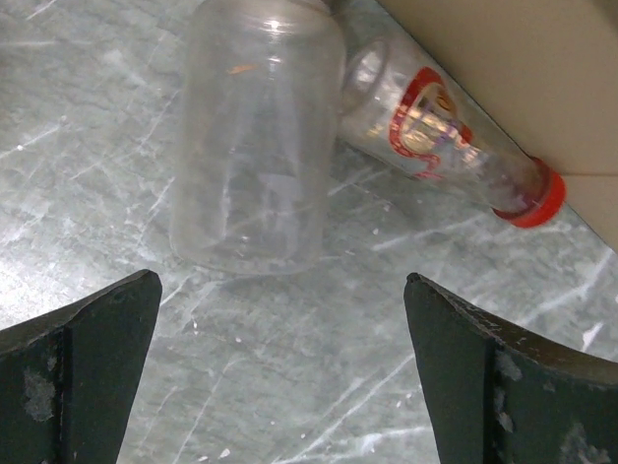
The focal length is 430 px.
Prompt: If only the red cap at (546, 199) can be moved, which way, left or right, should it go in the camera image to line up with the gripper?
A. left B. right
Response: A

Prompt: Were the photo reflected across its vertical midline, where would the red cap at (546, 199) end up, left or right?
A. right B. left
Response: B

